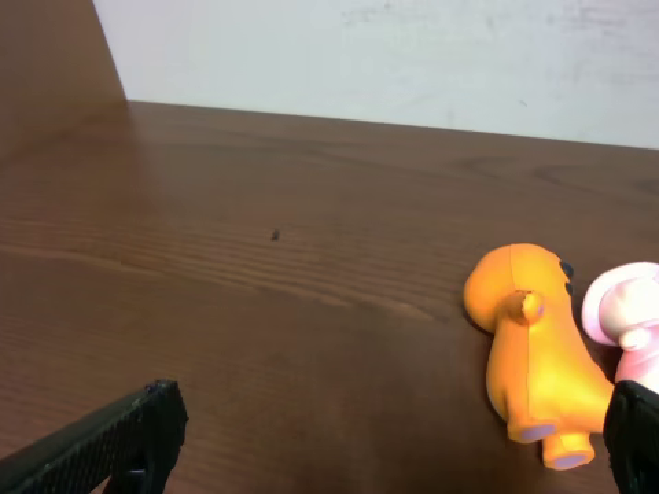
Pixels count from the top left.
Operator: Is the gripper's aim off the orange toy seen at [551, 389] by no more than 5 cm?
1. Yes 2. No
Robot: 2
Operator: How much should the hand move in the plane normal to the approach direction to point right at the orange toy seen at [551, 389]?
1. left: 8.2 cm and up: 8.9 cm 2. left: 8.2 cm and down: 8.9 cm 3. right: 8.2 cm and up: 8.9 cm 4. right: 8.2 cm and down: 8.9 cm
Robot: 4
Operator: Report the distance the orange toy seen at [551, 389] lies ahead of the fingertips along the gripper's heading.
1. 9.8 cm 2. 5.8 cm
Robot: 1
